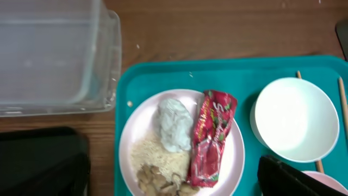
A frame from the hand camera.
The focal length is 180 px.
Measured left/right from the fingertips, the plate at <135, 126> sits 0.06 metres to the left.
